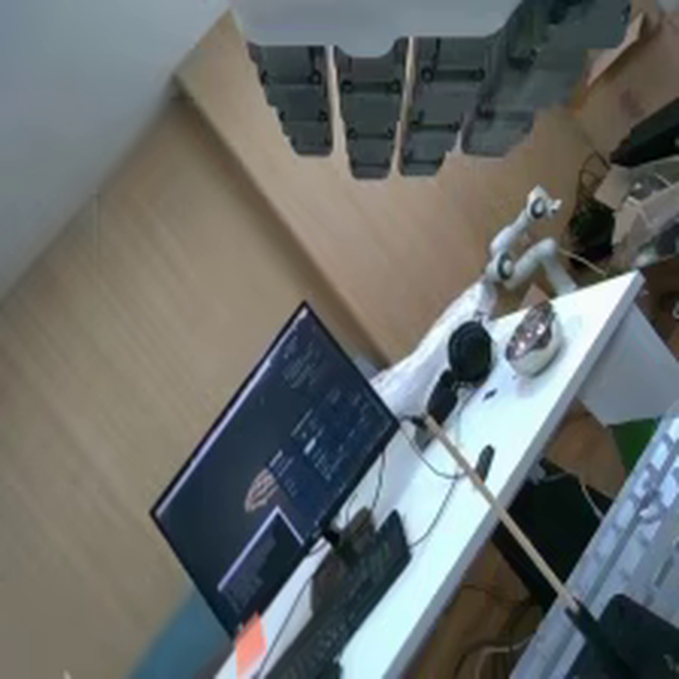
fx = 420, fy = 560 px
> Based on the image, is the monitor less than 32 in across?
Yes
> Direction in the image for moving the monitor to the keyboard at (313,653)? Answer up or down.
Down
